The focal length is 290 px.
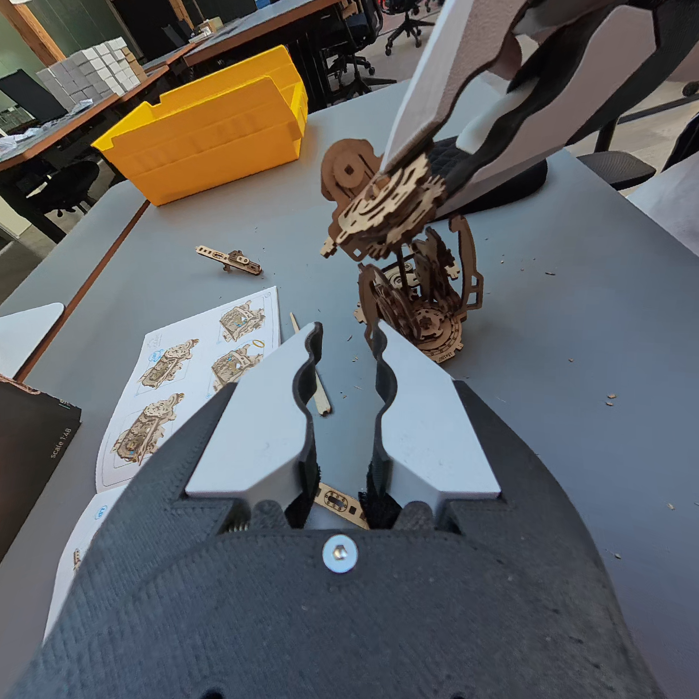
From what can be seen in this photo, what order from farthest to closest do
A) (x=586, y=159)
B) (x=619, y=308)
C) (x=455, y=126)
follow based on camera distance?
(x=586, y=159)
(x=455, y=126)
(x=619, y=308)

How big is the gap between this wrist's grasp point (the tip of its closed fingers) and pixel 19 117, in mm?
6415

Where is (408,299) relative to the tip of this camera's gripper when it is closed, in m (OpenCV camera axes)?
(0.034, -0.014, 0.014)

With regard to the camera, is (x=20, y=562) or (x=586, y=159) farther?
(x=586, y=159)

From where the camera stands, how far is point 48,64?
9.993ft

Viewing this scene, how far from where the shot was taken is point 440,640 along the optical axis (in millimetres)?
41

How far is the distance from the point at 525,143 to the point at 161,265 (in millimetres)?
402

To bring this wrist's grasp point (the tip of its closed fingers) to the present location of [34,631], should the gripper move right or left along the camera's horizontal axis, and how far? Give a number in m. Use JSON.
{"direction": "left", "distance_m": 0.171}

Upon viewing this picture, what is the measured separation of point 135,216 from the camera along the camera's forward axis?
1.662ft

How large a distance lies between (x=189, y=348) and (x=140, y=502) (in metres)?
0.225

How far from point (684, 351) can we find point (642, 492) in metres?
0.084

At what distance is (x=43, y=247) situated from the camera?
3.045m

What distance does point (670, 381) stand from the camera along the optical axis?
0.150 meters

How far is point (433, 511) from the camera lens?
64mm

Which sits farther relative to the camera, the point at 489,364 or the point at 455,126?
the point at 455,126

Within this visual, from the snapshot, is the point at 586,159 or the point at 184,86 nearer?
the point at 586,159

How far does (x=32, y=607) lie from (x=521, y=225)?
1.368ft

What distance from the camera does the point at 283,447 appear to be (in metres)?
0.073

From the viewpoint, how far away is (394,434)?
76 mm

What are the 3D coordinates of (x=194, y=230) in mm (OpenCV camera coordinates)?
(-216, -166, 408)

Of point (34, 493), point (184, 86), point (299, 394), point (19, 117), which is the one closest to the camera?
point (299, 394)

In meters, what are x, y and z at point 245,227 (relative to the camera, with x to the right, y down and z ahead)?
(-0.132, -0.155, 0.373)

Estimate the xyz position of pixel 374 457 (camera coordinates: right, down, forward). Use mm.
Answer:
(7, 28, 75)

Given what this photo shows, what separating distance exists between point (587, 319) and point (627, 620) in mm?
147

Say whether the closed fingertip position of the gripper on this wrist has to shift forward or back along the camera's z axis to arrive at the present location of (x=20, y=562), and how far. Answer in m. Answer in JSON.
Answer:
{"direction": "forward", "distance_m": 0.033}

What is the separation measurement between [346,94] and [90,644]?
12.238 ft

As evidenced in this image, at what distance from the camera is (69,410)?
0.237 m
